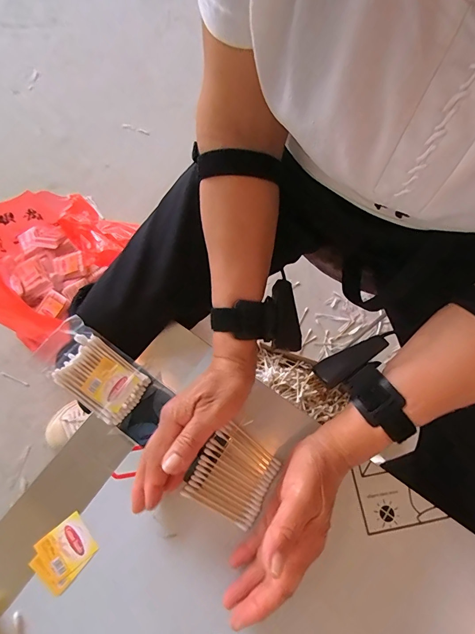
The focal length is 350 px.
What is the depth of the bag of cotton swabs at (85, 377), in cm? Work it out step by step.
Opposite edges: (48, 336), (133, 408)
Real span ≈ 11.3 cm
Span in pixels = sqrt((133 - 48)^2 + (408 - 336)^2) = 111 px
Depth = focal length * real span / span in pixels = 350 * 11.3 / 111 = 35.6 cm
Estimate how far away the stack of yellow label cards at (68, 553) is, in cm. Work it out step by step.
Opposite edges: (37, 577), (91, 534)
Real span ≈ 6.2 cm
Span in pixels = sqrt((91 - 37)^2 + (577 - 534)^2) = 69 px
Depth = focal length * real span / span in pixels = 350 * 6.2 / 69 = 31.4 cm
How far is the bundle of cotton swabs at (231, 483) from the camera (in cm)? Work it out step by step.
Opposite edges: (254, 439), (212, 510)
Real span ≈ 8.2 cm
Span in pixels = sqrt((254 - 212)^2 + (510 - 439)^2) = 82 px
Depth = focal length * real span / span in pixels = 350 * 8.2 / 82 = 35.0 cm
